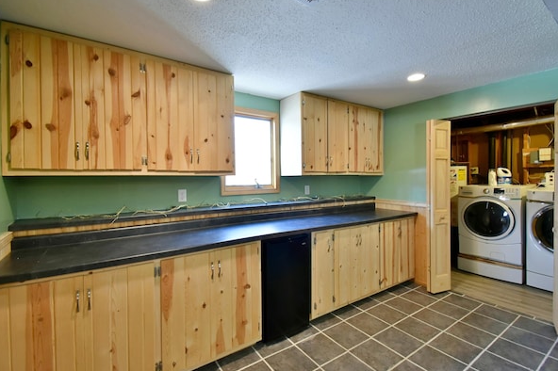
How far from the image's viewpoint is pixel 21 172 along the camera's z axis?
1515 millimetres

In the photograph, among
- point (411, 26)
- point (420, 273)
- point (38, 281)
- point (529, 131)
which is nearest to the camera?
point (38, 281)

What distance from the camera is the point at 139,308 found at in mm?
1508

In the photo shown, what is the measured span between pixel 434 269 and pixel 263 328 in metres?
2.17

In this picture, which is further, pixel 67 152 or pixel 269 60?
pixel 269 60

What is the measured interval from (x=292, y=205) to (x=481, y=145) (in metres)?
4.30

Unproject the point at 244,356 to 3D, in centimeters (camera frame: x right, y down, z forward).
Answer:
(-27, 132, 194)

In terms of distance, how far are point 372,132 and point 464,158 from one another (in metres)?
2.70

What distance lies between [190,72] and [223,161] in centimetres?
81

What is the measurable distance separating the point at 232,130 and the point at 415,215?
2.55 meters

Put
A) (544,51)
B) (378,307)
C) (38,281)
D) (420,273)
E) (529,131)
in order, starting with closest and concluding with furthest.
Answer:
1. (38,281)
2. (544,51)
3. (378,307)
4. (420,273)
5. (529,131)

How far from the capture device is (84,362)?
1.36 metres

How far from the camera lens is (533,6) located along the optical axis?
4.71 ft

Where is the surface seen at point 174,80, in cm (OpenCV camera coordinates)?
(-86, -87, 200)

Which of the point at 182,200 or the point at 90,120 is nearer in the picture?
the point at 90,120

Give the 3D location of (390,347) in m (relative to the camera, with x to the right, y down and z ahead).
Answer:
(0.90, 1.31, 2.04)

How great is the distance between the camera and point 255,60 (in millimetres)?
2047

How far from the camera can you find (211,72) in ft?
7.17

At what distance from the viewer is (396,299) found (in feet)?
9.33

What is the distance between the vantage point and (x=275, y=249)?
2.04 metres

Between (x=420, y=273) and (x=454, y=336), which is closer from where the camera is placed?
(x=454, y=336)

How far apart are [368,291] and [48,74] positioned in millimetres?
3351

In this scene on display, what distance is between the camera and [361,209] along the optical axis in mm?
3541
